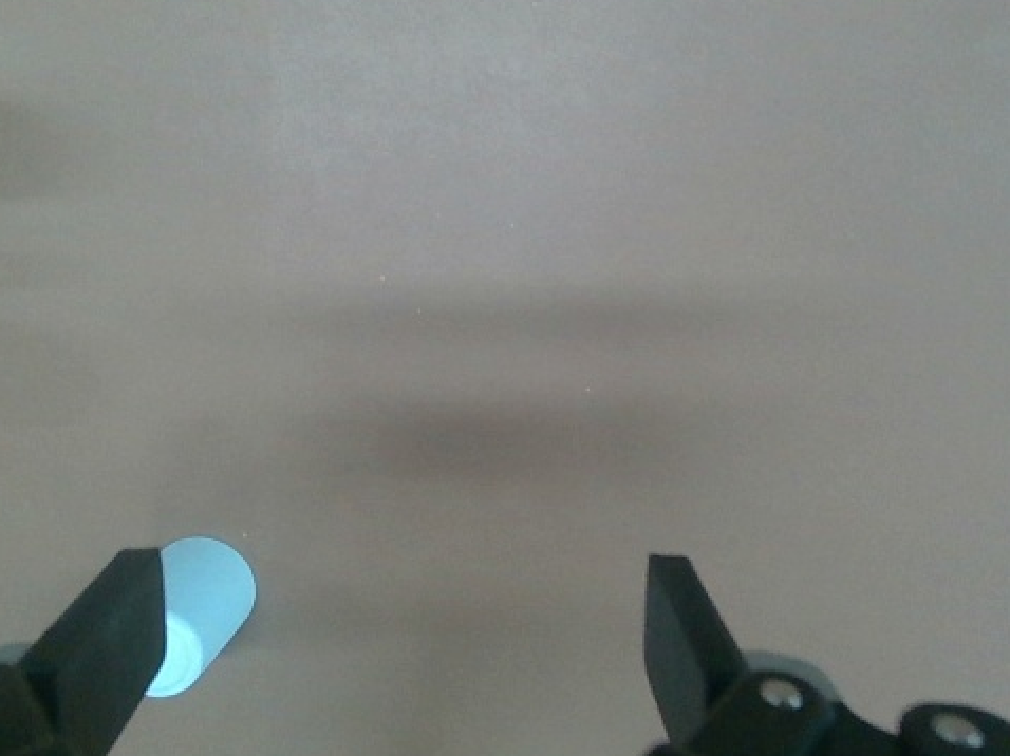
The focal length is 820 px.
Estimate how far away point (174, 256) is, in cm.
53.7
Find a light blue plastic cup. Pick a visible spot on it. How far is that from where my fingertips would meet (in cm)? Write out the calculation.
Where the fingertips would meet: at (414, 573), depth ≈ 16.4 cm
Light blue plastic cup: at (206, 577), depth ≈ 53.1 cm
Ahead = object depth - fingertip depth = 53.1 - 16.4 = 36.7 cm
Right of the fingertips ≈ -16.0 cm
Down from the fingertips ≈ 13.7 cm
Total distance = √(ahead² + right² + down²) = √(36.7² + (-16.0)² + 13.7²) = 42.3 cm
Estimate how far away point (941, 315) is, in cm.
53.6
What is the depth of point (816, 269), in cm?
53.3
